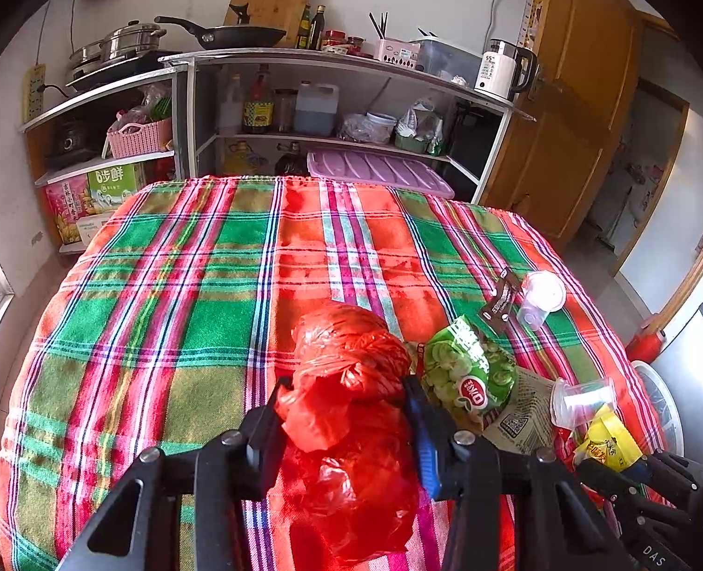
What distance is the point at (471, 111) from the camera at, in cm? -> Roughly 105.5 centimeters.
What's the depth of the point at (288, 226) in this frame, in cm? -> Roughly 25.2 centimeters.
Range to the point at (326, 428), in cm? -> Roughly 7.8 centimeters.
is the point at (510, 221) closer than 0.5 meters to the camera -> Yes.
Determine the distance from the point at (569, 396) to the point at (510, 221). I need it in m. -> Roughly 0.306 meters.
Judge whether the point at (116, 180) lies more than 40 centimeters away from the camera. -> Yes.
